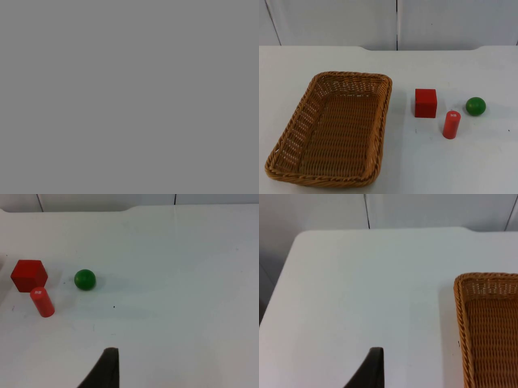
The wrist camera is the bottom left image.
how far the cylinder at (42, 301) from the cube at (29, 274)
Looks like 8.0 cm.

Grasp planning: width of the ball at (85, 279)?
My estimate is 4.3 cm.

